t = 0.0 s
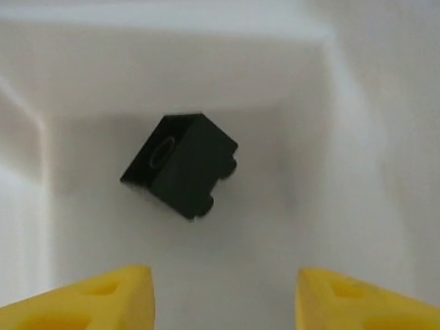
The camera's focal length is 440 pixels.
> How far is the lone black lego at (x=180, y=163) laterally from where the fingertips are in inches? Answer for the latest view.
left: 0.6 inches
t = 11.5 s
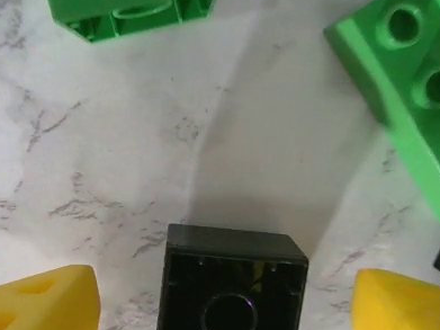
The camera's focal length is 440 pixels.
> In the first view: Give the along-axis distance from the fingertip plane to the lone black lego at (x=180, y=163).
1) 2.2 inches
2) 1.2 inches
1
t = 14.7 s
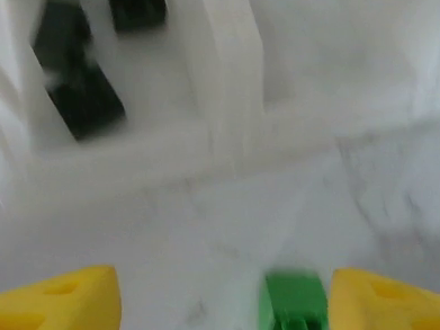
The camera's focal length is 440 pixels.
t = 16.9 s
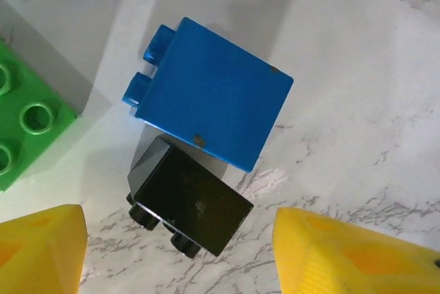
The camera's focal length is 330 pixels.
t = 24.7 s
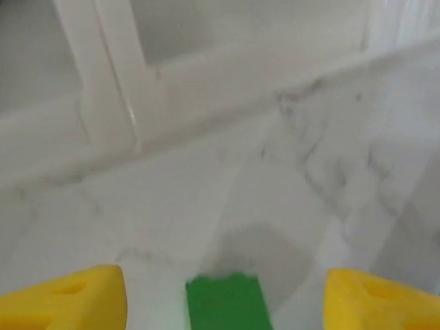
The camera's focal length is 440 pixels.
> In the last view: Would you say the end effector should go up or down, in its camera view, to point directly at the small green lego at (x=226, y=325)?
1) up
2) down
2
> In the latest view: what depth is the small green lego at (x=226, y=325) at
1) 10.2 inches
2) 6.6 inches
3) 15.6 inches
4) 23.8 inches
2
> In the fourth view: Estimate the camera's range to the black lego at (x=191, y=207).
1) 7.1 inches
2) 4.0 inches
2
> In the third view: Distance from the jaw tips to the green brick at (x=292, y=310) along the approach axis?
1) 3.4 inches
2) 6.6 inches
1
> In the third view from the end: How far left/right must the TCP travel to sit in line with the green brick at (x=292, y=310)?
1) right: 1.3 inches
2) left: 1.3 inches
1
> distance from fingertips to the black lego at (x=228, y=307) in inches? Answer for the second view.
0.3 inches
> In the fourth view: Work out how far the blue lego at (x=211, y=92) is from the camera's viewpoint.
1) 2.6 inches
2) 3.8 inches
2
